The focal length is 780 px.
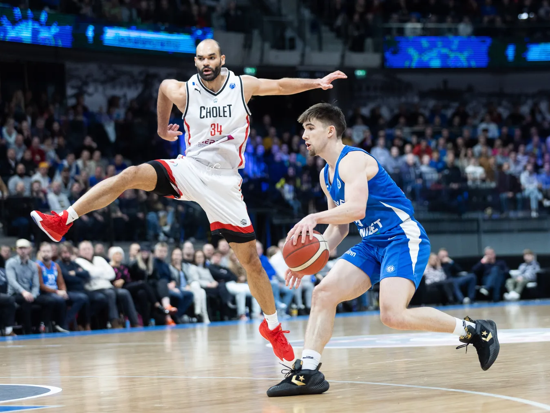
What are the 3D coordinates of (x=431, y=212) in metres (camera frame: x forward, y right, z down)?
(17.46, 3.51, 0.14)

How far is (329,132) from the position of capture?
17.0 ft

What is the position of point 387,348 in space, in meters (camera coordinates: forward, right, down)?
(7.61, 1.10, 1.38)

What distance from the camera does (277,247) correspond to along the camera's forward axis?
49.6 feet

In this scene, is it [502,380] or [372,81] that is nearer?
[502,380]

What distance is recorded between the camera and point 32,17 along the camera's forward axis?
17.1 metres

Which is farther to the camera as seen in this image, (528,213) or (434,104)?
(434,104)

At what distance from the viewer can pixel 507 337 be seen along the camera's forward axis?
8.20 meters

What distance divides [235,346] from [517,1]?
18.8m

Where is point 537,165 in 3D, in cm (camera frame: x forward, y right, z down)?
(2031, 684, -108)

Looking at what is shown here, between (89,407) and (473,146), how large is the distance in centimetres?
1849

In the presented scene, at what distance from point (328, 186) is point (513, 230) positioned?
1354 cm

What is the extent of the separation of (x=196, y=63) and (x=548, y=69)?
66.9 ft

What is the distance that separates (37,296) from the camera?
11879mm

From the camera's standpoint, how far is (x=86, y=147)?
16969mm

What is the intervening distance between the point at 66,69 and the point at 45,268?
398 inches

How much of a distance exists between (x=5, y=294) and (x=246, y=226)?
6.65 m

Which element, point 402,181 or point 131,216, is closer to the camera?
point 131,216

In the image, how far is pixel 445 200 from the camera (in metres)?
17.6

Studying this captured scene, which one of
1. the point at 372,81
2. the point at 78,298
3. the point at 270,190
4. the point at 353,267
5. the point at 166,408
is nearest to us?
the point at 166,408

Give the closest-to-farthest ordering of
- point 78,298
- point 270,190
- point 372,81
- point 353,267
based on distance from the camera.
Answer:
1. point 353,267
2. point 78,298
3. point 270,190
4. point 372,81

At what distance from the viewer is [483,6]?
24.2m

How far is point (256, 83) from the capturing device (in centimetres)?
614
